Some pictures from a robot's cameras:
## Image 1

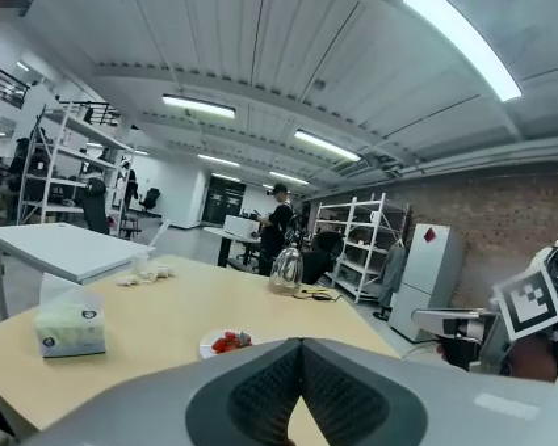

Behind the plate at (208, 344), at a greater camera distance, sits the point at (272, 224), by 2.12 metres.
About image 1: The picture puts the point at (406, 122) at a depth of 2.32 metres.
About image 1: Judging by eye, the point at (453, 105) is 1.61 metres from the camera.
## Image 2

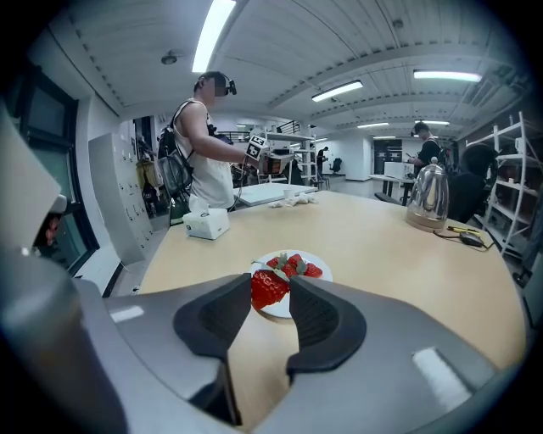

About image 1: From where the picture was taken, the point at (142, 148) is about 5.08 metres away.
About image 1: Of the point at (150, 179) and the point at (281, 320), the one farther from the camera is the point at (150, 179).
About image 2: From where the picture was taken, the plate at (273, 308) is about 0.16 metres away.
